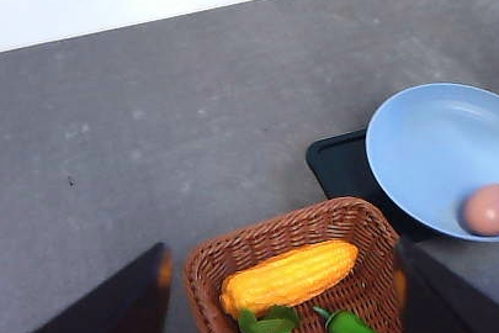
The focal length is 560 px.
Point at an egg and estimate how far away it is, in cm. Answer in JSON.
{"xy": [492, 206], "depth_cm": 56.0}
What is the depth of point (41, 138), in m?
0.69
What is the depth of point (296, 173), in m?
0.66
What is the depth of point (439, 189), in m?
0.62
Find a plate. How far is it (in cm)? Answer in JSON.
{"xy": [440, 139], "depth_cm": 66.7}
